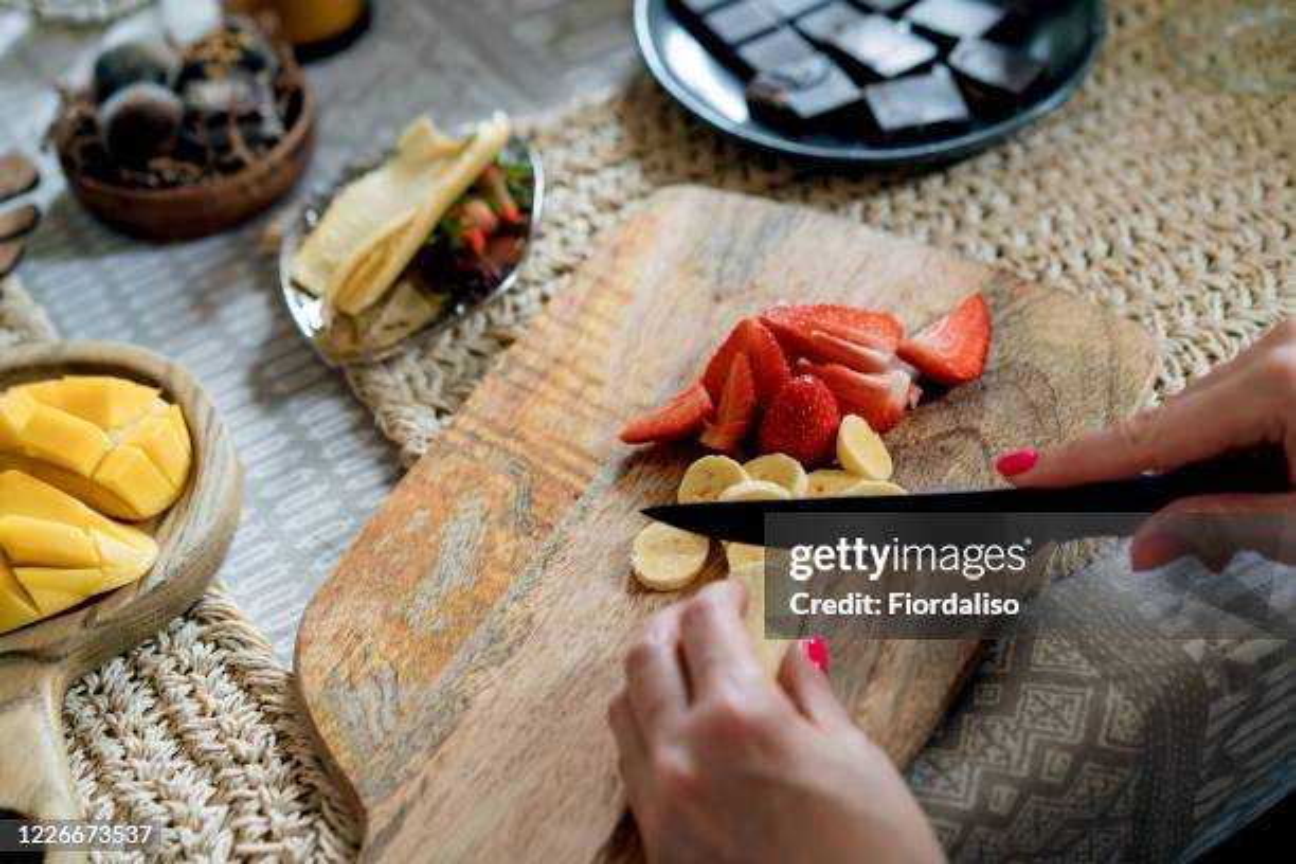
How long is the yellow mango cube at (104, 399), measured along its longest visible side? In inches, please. 1.4 inches.
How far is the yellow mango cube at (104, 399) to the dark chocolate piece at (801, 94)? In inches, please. Approximately 12.3 inches.
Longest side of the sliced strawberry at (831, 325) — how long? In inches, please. It's about 2.0 inches long.
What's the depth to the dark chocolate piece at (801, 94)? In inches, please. I'd say 32.4 inches.
